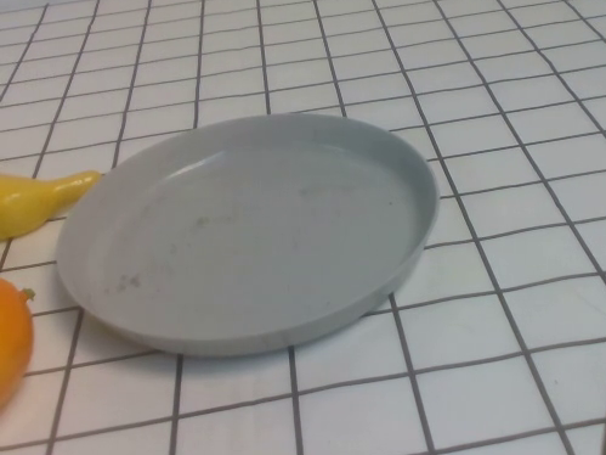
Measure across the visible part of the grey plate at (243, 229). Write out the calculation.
Real size ≈ 19.4 cm
Edges: (63, 286), (436, 186)
Size in pixels = √((436 − 63)² + (286 − 186)²) = 386 px
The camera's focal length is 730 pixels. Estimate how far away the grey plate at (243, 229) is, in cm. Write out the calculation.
Depth = focal length × real size ÷ size in pixels = 730 × 19.4 ÷ 386 = 36.7 cm
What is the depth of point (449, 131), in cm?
48.4
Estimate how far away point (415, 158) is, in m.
0.421
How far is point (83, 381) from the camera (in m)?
0.331
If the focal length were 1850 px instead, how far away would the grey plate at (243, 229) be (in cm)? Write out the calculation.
Depth = focal length × real size ÷ size in pixels = 1850 × 19.4 ÷ 386 = 93.0 cm
